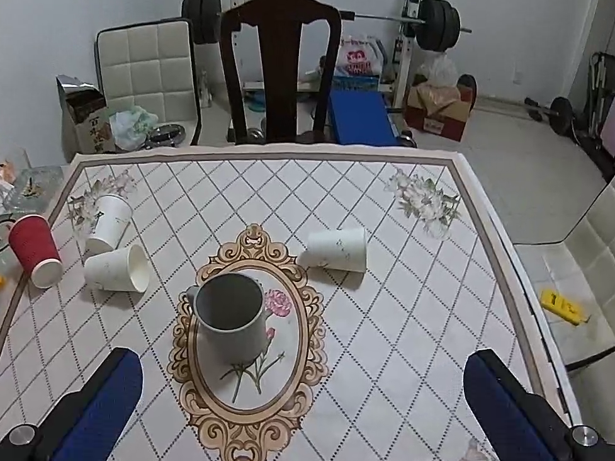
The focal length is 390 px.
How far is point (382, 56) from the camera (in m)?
2.258
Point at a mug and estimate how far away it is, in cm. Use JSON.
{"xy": [229, 308], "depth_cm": 49.4}
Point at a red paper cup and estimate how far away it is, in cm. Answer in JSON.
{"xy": [29, 237], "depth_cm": 54.5}
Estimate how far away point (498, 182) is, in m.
2.036
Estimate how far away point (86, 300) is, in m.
0.559
